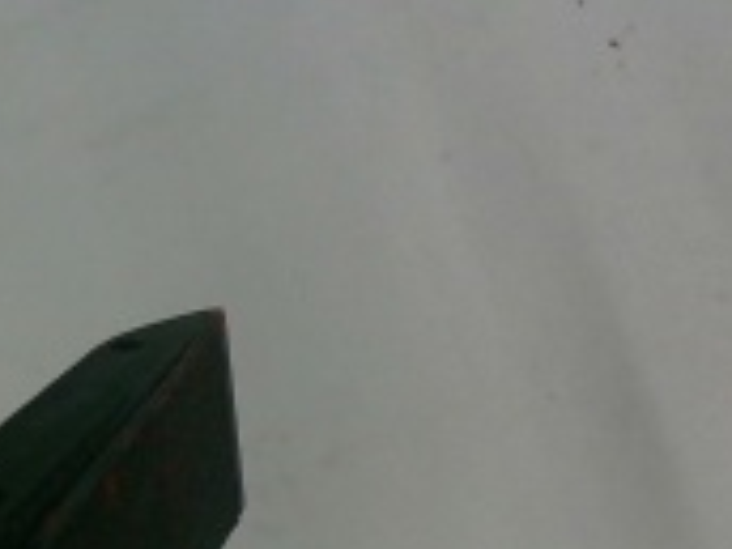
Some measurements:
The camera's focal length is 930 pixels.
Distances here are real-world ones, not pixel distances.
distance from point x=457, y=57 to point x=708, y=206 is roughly 7.2 cm
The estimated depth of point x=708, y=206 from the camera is 21.8 cm.
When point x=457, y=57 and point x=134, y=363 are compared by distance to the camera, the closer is point x=134, y=363.
